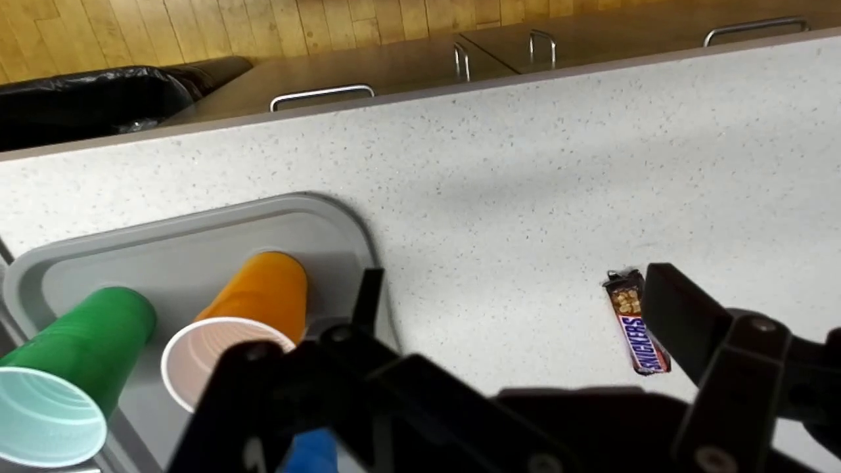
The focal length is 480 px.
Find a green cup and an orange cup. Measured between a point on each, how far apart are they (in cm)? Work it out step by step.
Green cup: pixel (66, 372), depth ≈ 31.3 cm
Orange cup: pixel (255, 311), depth ≈ 31.5 cm
Gap across the image ≈ 12.9 cm
Depth gap = 31.5 - 31.3 = 0.2 cm
Distance = √(gap across the image² + depth gap²) = √(12.9² + 0.2²) = 12.9 cm
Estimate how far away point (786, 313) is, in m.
0.485
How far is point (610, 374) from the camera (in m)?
0.506
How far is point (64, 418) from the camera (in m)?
0.365
